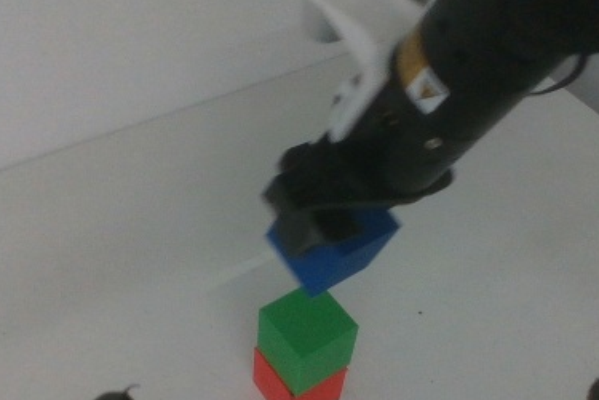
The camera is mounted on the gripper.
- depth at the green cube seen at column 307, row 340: 48.0 cm
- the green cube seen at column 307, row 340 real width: 6.7 cm
